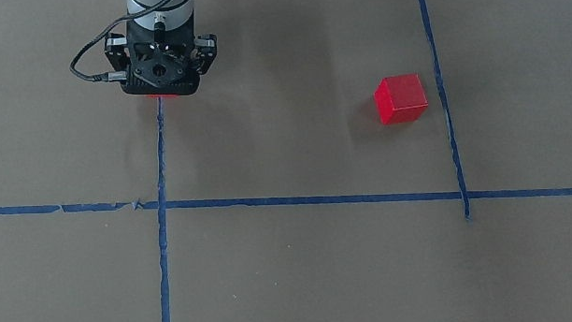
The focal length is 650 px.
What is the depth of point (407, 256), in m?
0.82
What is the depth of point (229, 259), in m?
0.81
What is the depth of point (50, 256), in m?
0.81
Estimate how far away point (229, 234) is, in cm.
82.1
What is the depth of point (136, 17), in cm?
70.0
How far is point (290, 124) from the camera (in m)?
0.89
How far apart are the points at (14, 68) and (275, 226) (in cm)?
42.3
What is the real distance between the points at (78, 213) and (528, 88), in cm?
65.7
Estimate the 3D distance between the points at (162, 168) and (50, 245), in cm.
17.2
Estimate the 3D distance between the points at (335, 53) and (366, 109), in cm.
9.5
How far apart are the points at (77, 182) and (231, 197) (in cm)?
20.2
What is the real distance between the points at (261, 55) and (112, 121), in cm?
23.4
